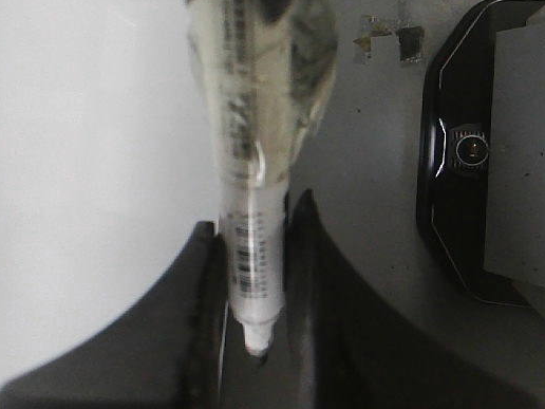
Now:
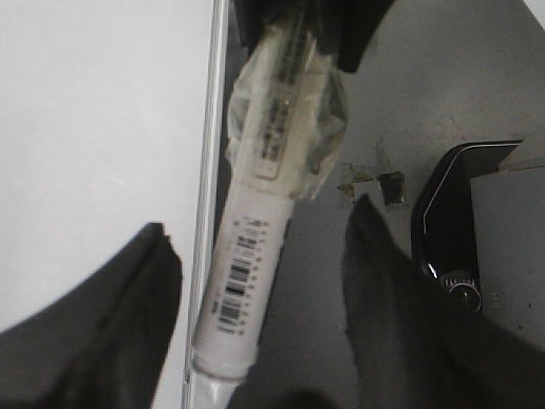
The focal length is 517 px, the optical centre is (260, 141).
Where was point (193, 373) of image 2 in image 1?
moved
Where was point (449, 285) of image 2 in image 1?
[458, 137]
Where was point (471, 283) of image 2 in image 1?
[481, 136]
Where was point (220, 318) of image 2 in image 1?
moved
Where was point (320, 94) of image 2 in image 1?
moved
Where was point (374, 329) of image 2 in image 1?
on the gripper
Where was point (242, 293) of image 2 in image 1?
moved
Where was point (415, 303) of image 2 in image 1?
on the gripper
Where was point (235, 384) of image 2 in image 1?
moved
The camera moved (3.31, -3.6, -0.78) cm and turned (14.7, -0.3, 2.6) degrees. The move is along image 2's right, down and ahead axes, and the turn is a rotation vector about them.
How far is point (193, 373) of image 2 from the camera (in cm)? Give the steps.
In image 1: it moved, so can't triangulate
Depth by eye ≈ 11.3 cm
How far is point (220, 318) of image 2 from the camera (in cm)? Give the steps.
In image 1: it moved, so can't triangulate
Depth by eye ≈ 11.1 cm
